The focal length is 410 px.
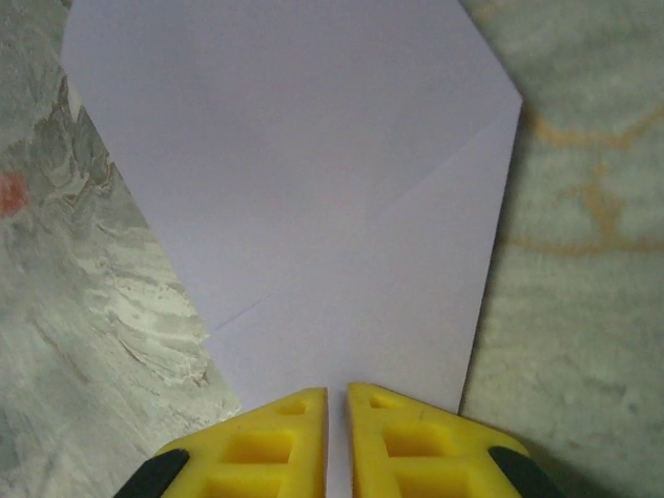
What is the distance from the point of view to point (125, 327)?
18.4cm

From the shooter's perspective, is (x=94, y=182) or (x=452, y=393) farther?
(x=94, y=182)

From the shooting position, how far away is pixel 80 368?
9.79 inches

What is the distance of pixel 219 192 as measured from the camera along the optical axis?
0.111m

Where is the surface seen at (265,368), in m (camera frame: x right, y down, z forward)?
(-0.018, 0.033, 0.113)

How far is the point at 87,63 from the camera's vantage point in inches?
5.98

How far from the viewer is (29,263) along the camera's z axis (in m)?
0.282

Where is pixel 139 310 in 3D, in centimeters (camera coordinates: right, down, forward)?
(-8.0, 2.6, 17.0)

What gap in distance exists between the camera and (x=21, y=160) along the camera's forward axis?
0.801 ft

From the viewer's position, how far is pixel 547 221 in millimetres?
60

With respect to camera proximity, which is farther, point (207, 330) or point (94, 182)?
point (94, 182)

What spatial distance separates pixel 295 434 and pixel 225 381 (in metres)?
0.071

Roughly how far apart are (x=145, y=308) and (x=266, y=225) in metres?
0.093

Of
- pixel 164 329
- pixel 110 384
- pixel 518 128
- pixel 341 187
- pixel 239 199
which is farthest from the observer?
pixel 110 384

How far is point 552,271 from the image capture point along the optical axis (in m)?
0.061

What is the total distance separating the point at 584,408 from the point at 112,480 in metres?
0.285

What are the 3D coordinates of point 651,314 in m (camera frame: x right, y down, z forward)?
(0.043, 0.009, 0.054)

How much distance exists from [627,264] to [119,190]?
16.3cm

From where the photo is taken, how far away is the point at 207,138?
110 millimetres

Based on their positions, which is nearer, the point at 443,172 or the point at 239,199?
the point at 443,172

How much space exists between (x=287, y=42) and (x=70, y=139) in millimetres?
146

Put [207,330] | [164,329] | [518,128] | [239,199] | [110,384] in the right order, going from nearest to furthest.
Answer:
[518,128]
[239,199]
[207,330]
[164,329]
[110,384]

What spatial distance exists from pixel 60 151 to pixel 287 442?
0.194 meters
